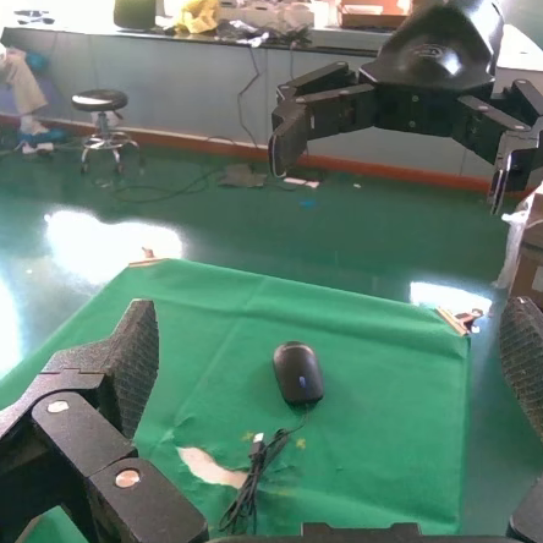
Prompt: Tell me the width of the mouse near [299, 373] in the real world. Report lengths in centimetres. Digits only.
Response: 5.8

